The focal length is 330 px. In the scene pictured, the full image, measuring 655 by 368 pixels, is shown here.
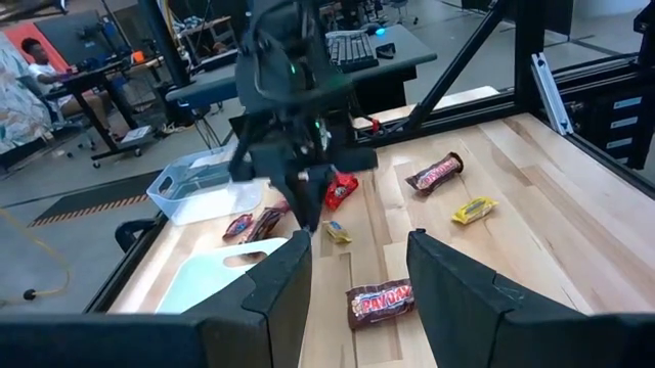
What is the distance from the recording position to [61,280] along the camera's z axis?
6.893ft

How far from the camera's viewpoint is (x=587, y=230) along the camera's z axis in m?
0.371

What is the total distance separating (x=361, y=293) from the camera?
34.8 cm

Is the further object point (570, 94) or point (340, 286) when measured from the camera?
point (570, 94)

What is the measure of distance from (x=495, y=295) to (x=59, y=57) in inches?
177.05

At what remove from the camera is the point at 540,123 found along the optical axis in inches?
22.93

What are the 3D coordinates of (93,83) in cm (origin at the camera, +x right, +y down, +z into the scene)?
(-254.4, -111.7, 352.6)

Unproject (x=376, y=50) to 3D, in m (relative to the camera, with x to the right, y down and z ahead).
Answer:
(0.139, -0.413, 1.000)

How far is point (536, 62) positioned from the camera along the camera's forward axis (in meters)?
0.568

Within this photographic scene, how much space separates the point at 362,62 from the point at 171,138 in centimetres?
365.5

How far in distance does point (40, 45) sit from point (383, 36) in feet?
13.257

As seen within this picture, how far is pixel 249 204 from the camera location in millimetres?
603

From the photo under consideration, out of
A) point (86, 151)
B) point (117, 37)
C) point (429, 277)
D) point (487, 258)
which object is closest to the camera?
point (429, 277)

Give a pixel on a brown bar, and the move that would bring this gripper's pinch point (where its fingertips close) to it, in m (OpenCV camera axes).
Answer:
[381,300], offset (0.042, 0.096, 0.227)

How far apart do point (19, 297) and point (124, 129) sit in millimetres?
2574

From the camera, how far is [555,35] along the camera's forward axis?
3291mm

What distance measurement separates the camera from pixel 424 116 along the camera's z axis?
0.636 m

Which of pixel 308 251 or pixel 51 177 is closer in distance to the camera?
pixel 308 251
